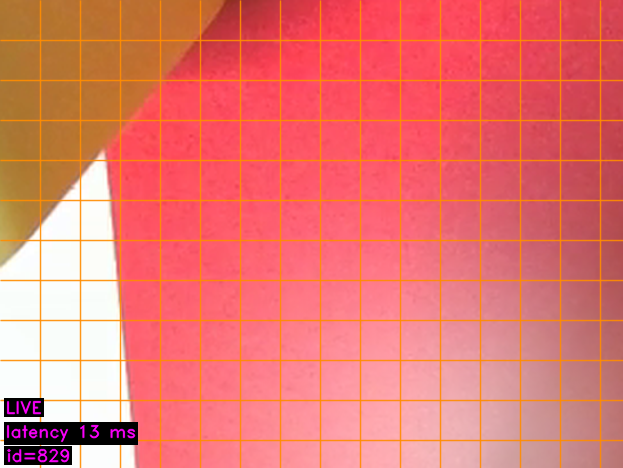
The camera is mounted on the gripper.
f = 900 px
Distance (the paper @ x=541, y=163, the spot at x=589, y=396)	22mm
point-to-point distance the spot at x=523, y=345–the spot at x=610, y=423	11mm
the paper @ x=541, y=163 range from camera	81mm
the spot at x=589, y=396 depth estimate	82mm
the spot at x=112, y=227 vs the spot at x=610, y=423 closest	the spot at x=610, y=423
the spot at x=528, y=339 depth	85mm
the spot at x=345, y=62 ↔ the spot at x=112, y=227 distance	48mm
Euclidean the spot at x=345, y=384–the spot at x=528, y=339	26mm
